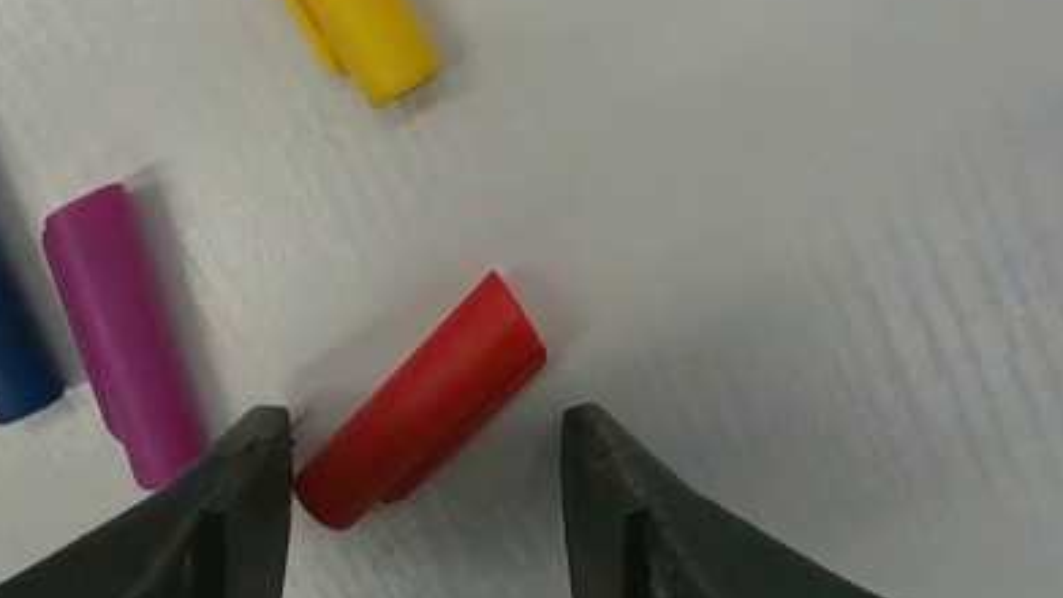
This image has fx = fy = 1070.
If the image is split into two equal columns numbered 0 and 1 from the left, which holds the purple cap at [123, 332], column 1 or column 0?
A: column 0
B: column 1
A
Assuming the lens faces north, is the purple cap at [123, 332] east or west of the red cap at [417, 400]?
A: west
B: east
A
